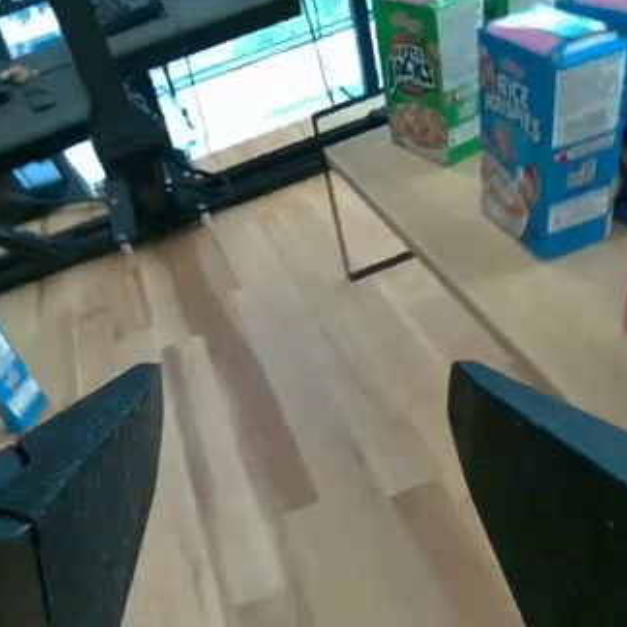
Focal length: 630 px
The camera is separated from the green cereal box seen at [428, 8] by 412 mm.
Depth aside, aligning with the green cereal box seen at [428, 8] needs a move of 103 mm to the right and 78 mm up.
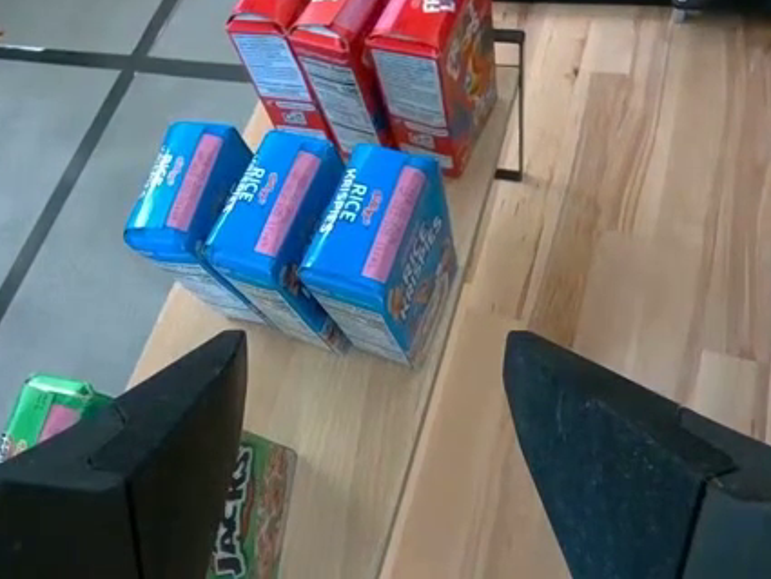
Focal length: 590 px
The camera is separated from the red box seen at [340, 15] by 311 mm.
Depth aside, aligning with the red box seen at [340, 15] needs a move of 6 mm to the left and 70 mm up.
